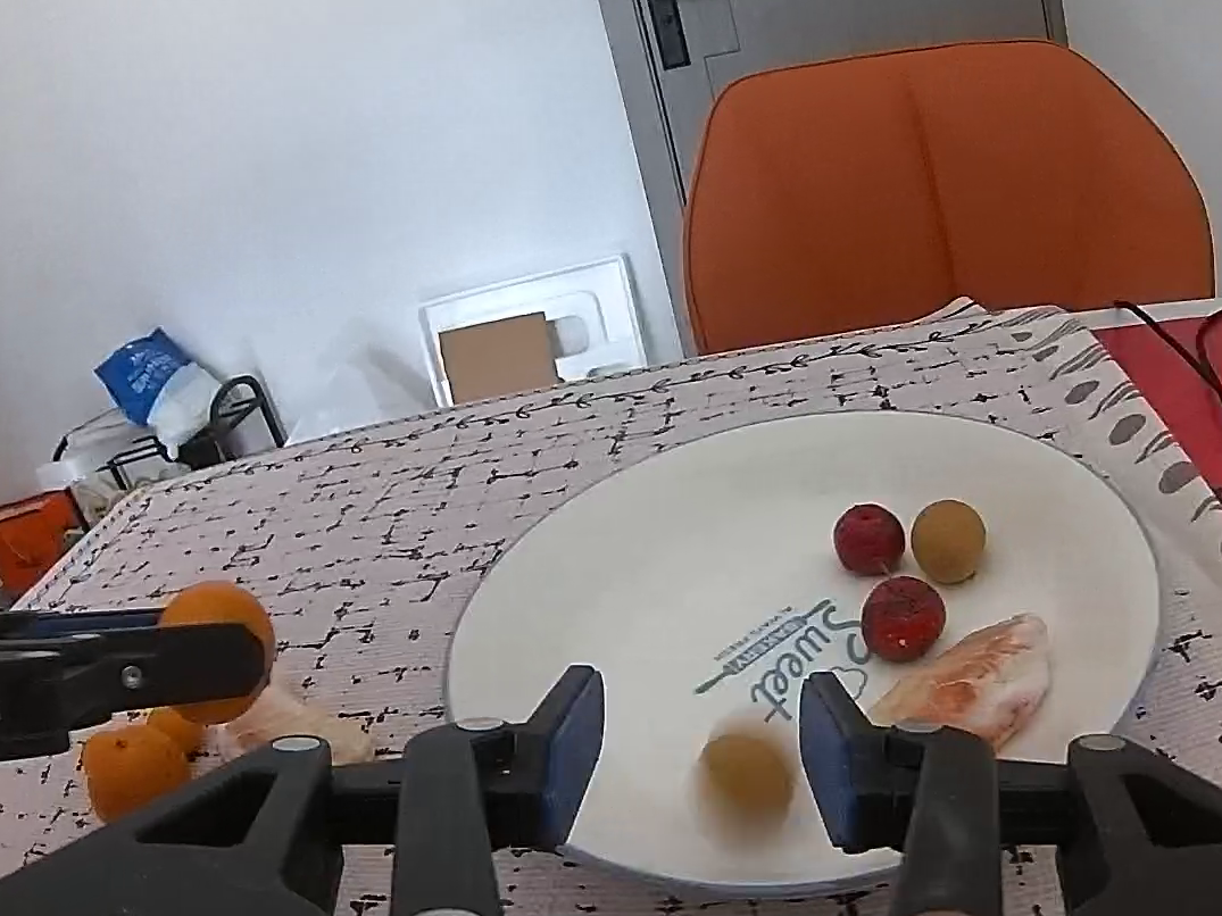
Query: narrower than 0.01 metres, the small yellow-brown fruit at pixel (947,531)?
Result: nope
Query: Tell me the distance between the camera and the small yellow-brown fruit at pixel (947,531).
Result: roughly 0.263 metres
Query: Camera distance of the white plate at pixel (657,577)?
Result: roughly 0.300 metres
